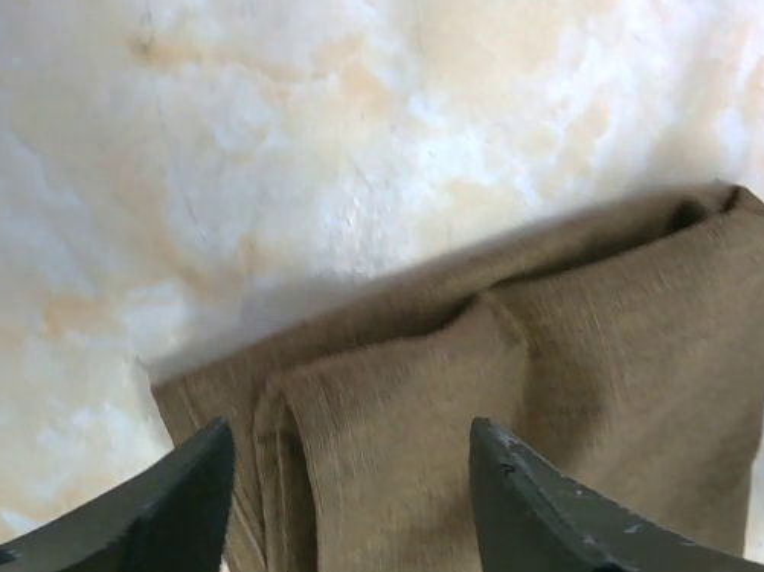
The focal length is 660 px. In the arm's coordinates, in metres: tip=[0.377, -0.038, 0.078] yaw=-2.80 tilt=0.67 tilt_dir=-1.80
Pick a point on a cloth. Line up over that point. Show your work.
Cloth: pixel (590, 334)
Spot straight below the gripper: (308, 391)
Offset right in the picture: about 0.095 m
Offset up in the picture: about 0.004 m
Picture right, in the arm's axes = (cos(yaw), sin(yaw)) = (cos(-2.80), sin(-2.80)) = (-0.942, -0.335)
Picture up, in the arm's axes = (-sin(yaw), cos(yaw)) = (0.335, -0.942)
Move = offset right * picture right + offset up * picture up = 0.095 * (-0.942, -0.335) + 0.004 * (0.335, -0.942) = (-0.088, -0.036) m
Goal = tip + move = (0.377, -0.038) + (-0.088, -0.036) = (0.289, -0.074) m
Length of the move = sqrt((-0.088)^2 + (-0.036)^2) = 0.095 m
Lined up before the move (within 0.02 m)? 0.095 >= 0.02, so no
